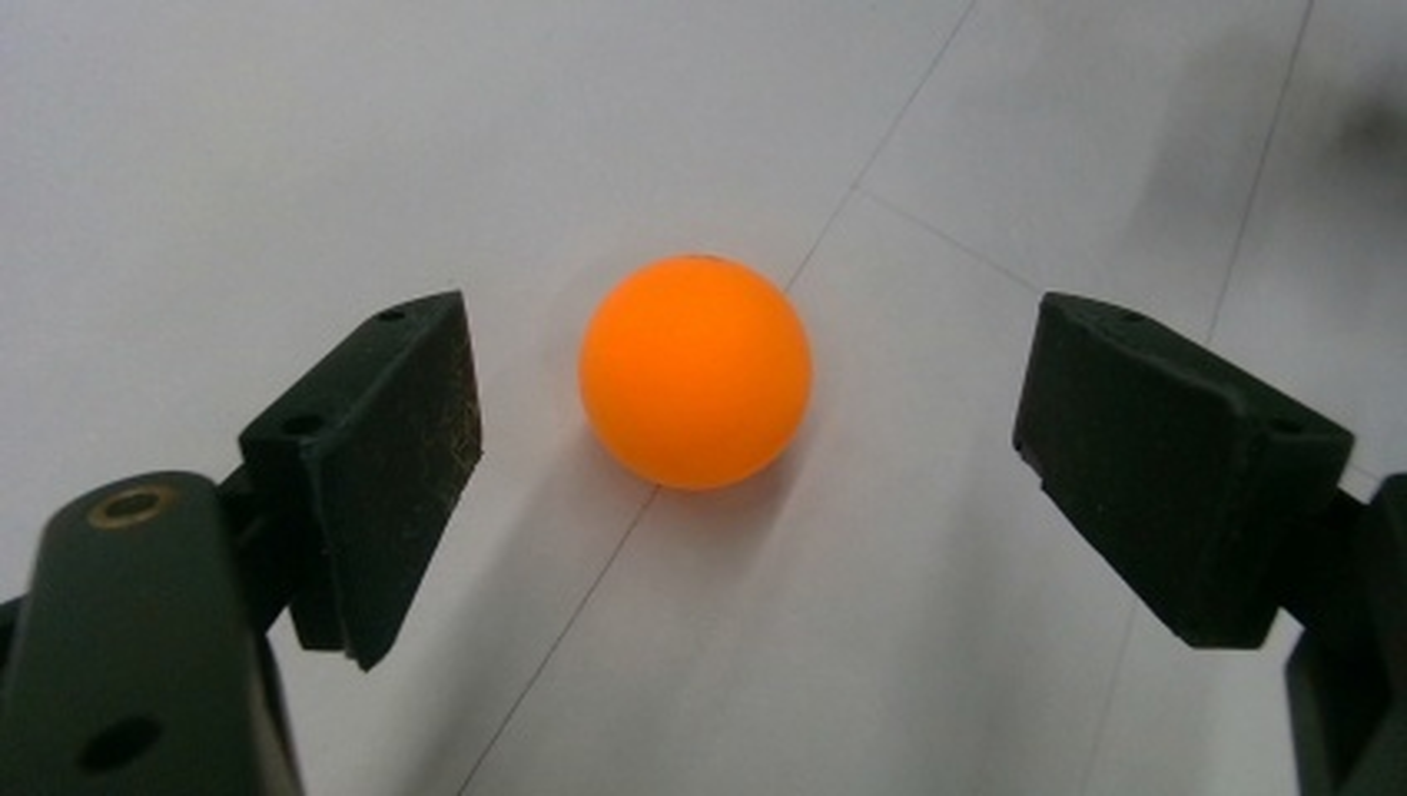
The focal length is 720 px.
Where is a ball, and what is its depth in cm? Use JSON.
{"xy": [695, 373], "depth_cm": 10.7}
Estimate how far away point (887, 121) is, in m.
0.19
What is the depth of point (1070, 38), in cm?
21.4
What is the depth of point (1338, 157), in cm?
20.8
